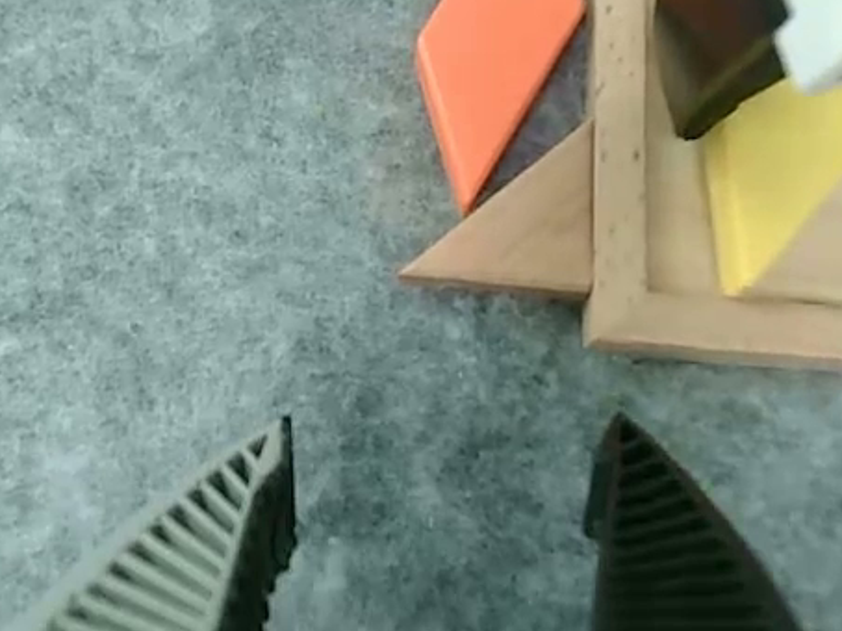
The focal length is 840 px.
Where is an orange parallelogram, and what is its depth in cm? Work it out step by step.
Position in the image: (501, 38)
Edge pixels: (432, 9), (549, 77)
Apparent size = √((549 - 432)² + (77 - 9)²) = 135 px
Real size ≈ 2.4 cm
Distance from the camera = focal length × real size / apparent size = 840 × 2.4 / 135 = 14.9 cm
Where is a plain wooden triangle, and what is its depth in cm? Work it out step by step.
Position in the image: (520, 238)
Edge pixels: (492, 195), (576, 299)
Apparent size = √((576 - 492)² + (299 - 195)²) = 134 px
Real size ≈ 2.2 cm
Distance from the camera = focal length × real size / apparent size = 840 × 2.2 / 134 = 13.8 cm
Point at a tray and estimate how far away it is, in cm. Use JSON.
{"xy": [618, 167], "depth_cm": 14.2}
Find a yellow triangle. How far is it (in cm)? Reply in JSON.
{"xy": [796, 160], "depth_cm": 12.3}
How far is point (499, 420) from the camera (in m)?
0.137
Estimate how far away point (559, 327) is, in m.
0.141
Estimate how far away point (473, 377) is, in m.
0.139
